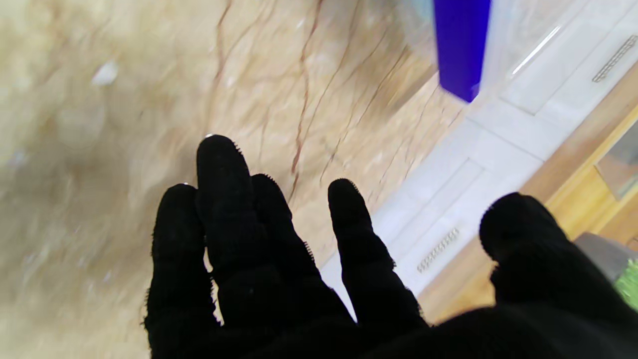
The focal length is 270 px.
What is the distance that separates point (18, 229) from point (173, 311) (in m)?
0.112

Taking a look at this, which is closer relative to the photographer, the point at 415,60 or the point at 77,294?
the point at 77,294

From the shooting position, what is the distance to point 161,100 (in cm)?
12.5

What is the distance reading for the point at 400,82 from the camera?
0.743ft

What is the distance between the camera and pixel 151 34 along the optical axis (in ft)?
0.350

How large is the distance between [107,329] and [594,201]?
525mm

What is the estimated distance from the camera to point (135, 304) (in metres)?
0.205

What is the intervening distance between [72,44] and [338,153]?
0.593ft

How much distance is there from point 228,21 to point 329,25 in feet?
0.192

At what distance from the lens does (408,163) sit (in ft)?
1.184

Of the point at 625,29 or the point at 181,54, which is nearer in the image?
the point at 181,54

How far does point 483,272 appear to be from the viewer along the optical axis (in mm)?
359

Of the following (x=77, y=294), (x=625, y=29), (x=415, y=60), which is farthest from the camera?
(x=625, y=29)

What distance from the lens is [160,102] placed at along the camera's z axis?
126 mm

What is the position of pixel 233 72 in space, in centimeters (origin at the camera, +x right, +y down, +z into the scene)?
(-4.3, -5.5, 13.9)

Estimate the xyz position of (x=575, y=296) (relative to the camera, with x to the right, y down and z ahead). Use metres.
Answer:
(0.051, 0.023, 0.053)

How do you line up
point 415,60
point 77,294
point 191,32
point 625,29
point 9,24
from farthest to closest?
point 625,29 → point 415,60 → point 77,294 → point 191,32 → point 9,24

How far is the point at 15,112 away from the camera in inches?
3.81

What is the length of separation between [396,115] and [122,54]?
0.215m

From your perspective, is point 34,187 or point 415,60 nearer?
point 34,187

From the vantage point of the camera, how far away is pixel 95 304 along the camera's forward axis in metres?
0.181

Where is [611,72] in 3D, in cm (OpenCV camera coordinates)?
(39.8, -14.4, 36.1)

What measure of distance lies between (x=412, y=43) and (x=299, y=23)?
0.102 metres
